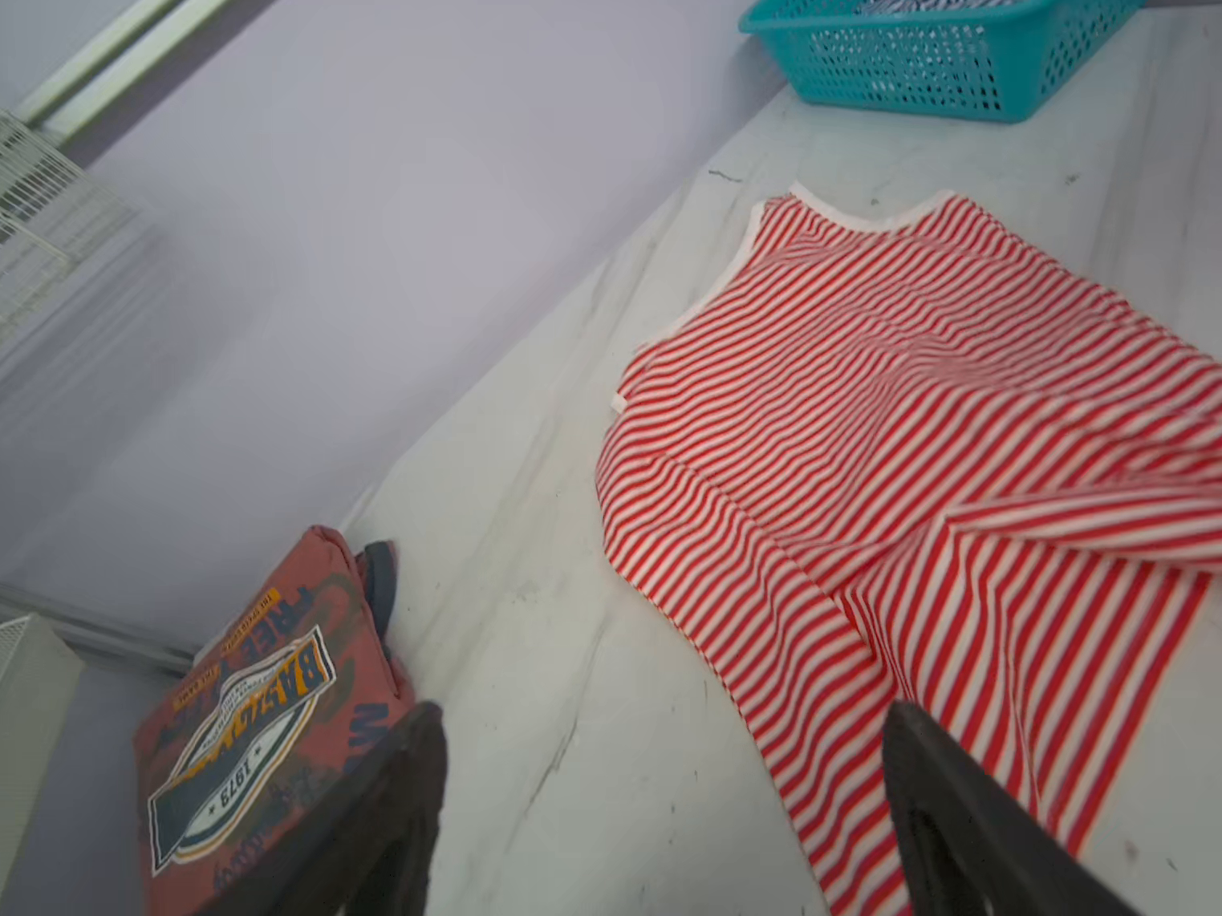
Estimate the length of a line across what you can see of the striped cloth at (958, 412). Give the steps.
True size ≈ 43.2 cm
Opposite edges: (817, 202), (1150, 695)
Apparent size = √((1150 − 817)² + (695 − 202)²) = 595 px
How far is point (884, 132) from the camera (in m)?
0.549
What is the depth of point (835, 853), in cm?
25.0
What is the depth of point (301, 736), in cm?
40.8
